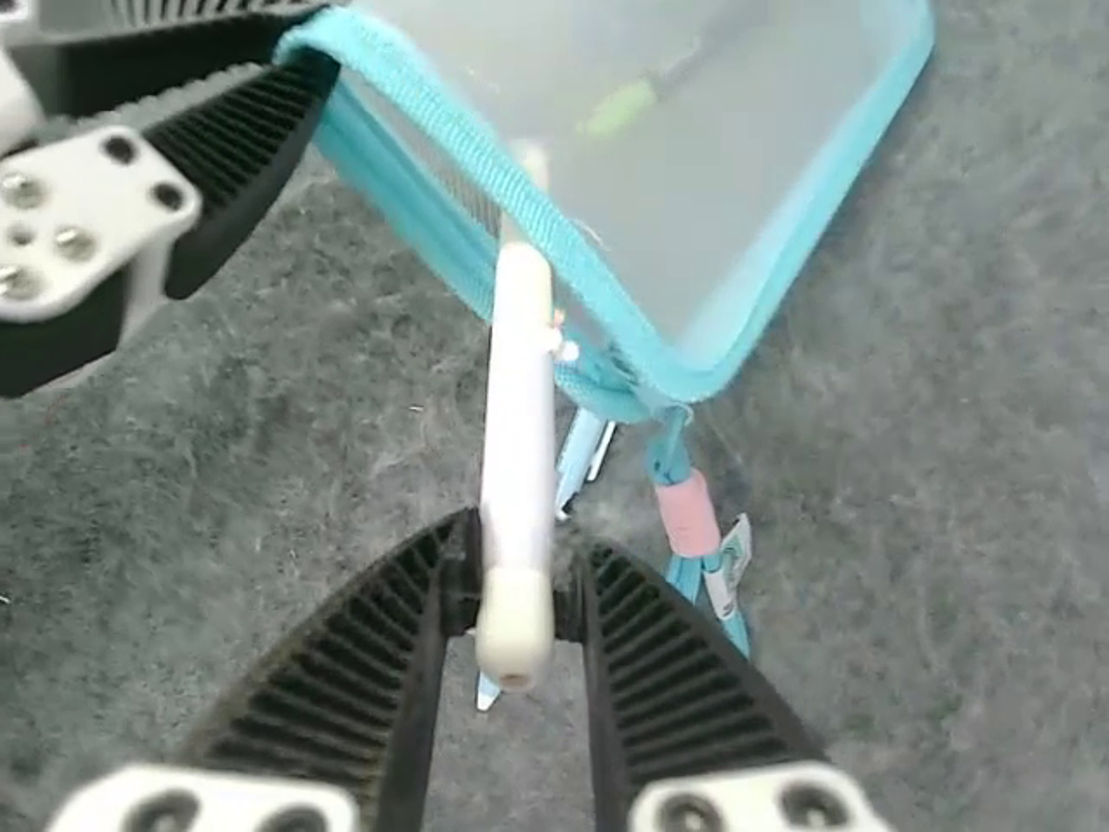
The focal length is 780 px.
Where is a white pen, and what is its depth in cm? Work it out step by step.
Pixel: (517, 399)
Opposite edges: (484, 453), (553, 455)
Apparent size = √((553 - 484)² + (455 - 453)²) = 69 px
Physical size ≈ 1.3 cm
Depth = focal length × physical size / apparent size = 780 × 1.3 / 69 = 14.7 cm
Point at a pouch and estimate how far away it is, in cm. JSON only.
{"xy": [745, 156], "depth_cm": 24.5}
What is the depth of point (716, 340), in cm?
20.9
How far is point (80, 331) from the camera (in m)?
0.14
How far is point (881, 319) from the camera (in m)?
0.29
